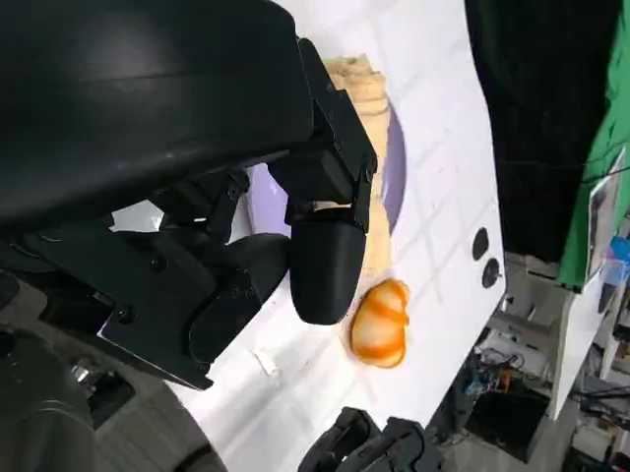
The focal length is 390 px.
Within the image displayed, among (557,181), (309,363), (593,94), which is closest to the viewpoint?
(309,363)

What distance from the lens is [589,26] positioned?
2.067 feet

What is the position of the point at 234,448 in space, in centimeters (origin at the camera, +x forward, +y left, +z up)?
(35.0, 7.8, -19.3)

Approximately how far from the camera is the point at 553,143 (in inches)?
30.11

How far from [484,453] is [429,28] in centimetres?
222.9

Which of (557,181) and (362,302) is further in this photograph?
(557,181)

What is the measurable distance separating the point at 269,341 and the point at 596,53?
0.717m

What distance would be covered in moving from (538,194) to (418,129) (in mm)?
529

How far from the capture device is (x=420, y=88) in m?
0.447

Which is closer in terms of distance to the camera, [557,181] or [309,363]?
[309,363]

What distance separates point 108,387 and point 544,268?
106.5 centimetres

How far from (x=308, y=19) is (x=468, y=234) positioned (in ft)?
1.368

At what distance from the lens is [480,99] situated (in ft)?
1.823

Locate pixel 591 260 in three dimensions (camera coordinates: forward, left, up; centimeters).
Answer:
(88.2, -62.3, -5.2)

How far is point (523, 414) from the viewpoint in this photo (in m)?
1.857

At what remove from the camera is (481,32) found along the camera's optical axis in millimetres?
715

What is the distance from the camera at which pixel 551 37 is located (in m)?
0.663

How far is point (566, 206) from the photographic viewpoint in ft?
2.715

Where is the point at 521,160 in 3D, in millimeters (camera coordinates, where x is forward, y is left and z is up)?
(822, -429, 165)

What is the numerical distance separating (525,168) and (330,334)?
0.647 meters

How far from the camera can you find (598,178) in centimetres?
77.8

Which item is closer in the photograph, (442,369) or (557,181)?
(442,369)

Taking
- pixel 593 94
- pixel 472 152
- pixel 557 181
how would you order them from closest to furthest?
pixel 472 152, pixel 593 94, pixel 557 181
